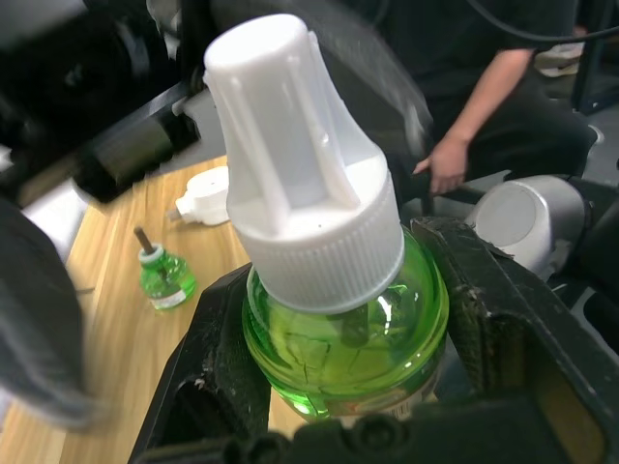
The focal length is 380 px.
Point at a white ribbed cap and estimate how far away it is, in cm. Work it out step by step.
Position in the image: (295, 164)
Opposite edges: (229, 31), (364, 302)
Apparent size = √((364 - 229)² + (302 - 31)²) = 303 px
Real size ≈ 5.0 cm
Depth = focal length · real size / apparent size = 380 · 5.0 / 303 = 6.3 cm
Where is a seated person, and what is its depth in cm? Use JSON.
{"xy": [503, 107], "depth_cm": 88.5}
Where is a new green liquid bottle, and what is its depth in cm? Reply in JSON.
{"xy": [343, 330], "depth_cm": 6.6}
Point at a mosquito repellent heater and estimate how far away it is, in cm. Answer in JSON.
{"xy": [205, 200], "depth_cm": 41.6}
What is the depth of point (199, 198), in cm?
41.5
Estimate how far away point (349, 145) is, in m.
0.061
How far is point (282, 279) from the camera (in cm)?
6.2
